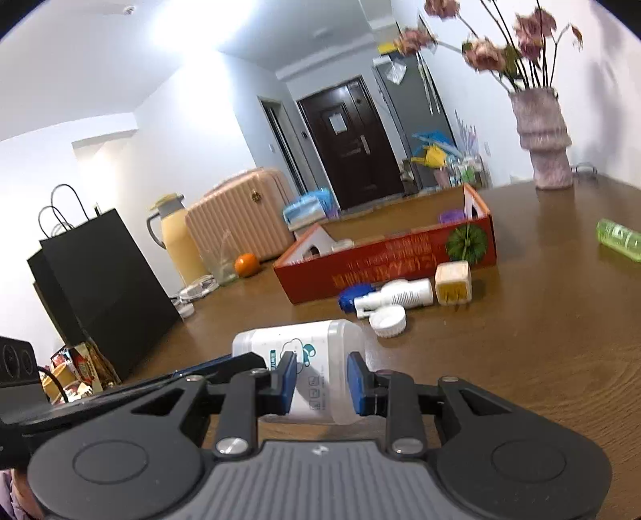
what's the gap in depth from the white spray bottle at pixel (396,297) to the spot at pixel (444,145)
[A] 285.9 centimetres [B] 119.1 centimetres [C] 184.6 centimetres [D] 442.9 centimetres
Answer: C
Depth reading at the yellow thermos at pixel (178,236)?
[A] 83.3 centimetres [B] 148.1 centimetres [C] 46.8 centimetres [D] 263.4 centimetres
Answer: A
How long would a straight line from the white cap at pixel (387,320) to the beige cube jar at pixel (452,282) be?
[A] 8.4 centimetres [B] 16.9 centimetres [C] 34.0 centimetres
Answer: A
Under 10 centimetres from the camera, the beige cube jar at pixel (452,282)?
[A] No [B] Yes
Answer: A
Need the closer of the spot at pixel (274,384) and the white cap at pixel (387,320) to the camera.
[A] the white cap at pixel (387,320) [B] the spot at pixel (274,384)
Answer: B
